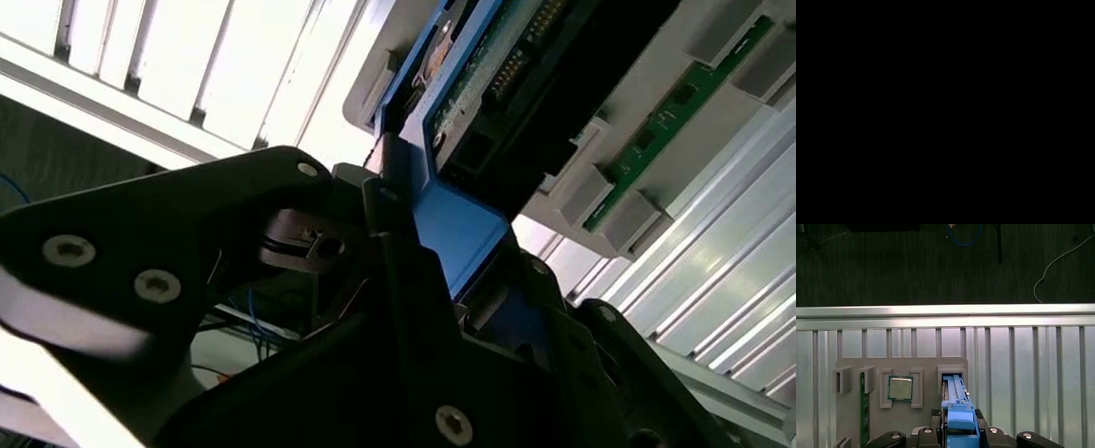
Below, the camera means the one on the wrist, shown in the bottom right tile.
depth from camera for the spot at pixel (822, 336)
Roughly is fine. 0.29 m.
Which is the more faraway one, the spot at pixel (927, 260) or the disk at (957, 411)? The spot at pixel (927, 260).
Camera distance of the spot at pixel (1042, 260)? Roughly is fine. 1.14 m.
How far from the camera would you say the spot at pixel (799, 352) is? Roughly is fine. 0.29 m.
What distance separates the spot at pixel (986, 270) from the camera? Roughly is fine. 1.13 m.
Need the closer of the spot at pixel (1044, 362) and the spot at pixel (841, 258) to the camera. The spot at pixel (1044, 362).
